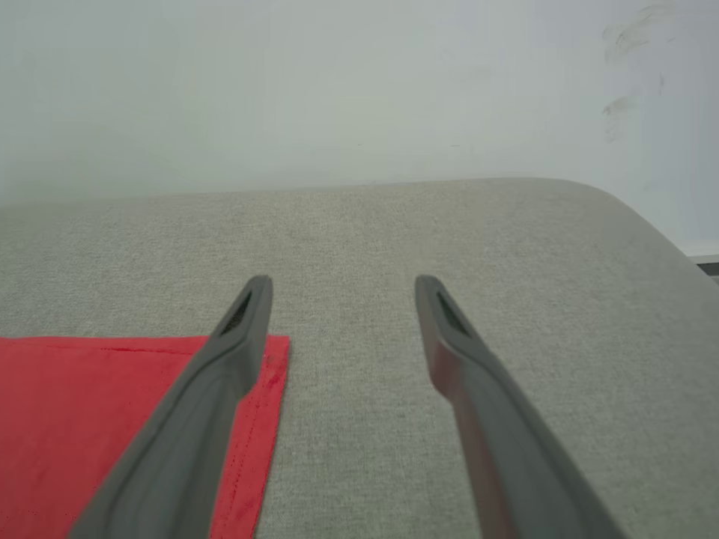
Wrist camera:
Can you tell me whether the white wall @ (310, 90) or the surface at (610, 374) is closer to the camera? The surface at (610, 374) is the nearer one.
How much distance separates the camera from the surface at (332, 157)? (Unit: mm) It's roughly 542 mm from the lens.
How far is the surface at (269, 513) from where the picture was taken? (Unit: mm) The surface at (269, 513) sits about 165 mm away.
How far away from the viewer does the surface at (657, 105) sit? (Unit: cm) I'd say 52.1 cm.
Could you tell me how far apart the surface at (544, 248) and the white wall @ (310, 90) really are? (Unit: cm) Around 35.1 cm, point to point.
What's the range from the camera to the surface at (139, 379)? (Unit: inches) About 8.2 in.
